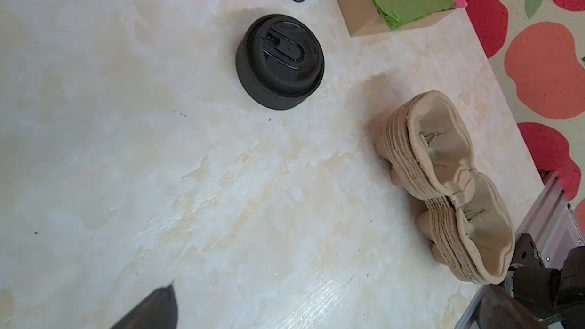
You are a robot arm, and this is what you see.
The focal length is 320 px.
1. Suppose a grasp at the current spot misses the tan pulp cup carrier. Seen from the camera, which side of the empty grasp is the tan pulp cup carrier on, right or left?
right
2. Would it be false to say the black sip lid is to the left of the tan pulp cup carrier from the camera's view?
no
